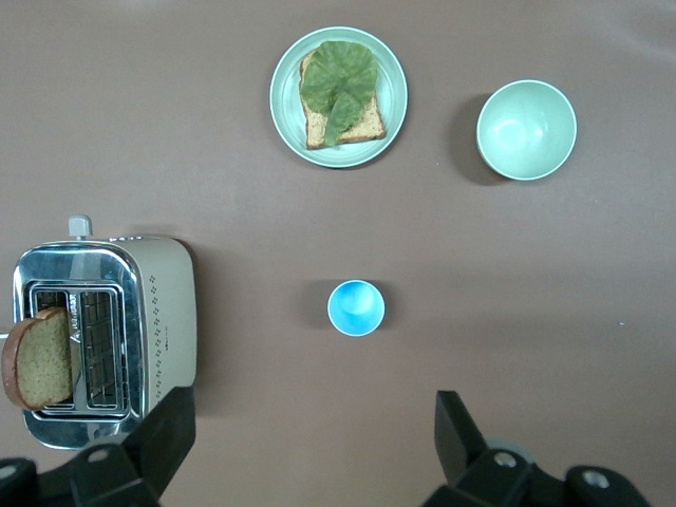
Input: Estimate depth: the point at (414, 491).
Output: approximately 66 cm
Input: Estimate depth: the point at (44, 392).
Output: approximately 46 cm
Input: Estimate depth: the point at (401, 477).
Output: approximately 66 cm
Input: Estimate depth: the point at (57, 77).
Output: approximately 62 cm
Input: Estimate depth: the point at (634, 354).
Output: approximately 63 cm
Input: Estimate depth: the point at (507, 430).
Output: approximately 65 cm
